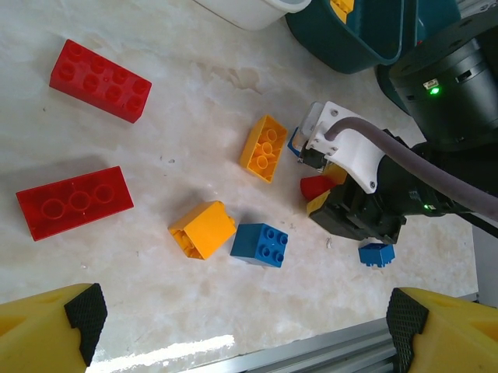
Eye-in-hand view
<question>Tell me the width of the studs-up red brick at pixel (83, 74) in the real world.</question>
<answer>3.5 cm</answer>
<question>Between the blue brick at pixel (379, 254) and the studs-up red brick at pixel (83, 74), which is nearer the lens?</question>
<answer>The studs-up red brick</answer>
